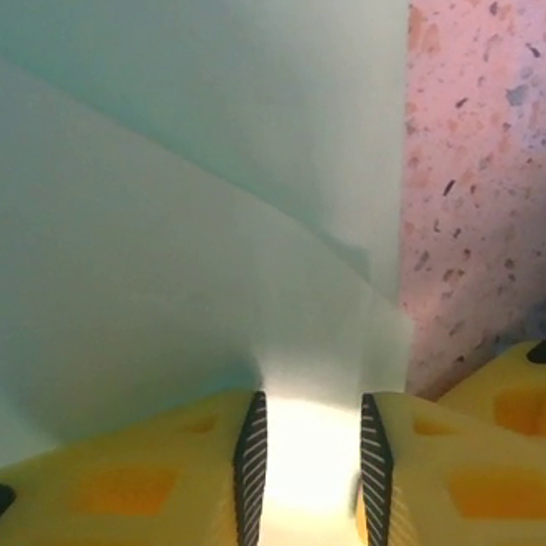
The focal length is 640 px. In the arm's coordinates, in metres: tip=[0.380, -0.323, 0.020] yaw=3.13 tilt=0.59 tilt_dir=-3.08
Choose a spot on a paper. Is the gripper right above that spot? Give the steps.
Paper: pixel (28, 4)
Where the gripper would land: (293, 396)
Error right in the picture ≈ -0.027 m
Error up in the picture ≈ 0.061 m
Picture right, in the arm's axes = (cos(yaw), sin(yaw)) = (cos(3.13), sin(3.13)) = (-1.000, 0.012)
Picture up, in the arm's axes = (-sin(yaw), cos(yaw)) = (-0.012, -1.000)
Move = error right × picture right + error up × picture up = -0.027 × (-1.000, 0.012) + 0.061 × (-0.012, -1.000) = (0.026, -0.061) m
New position = tip + move = (0.380, -0.323) + (0.026, -0.061) = (0.406, -0.384) m
Length of the move = √(0.026² + (-0.061)²) = 0.066 m
Lined up (within 0.02 m)? 0.066 ≥ 0.02, so no
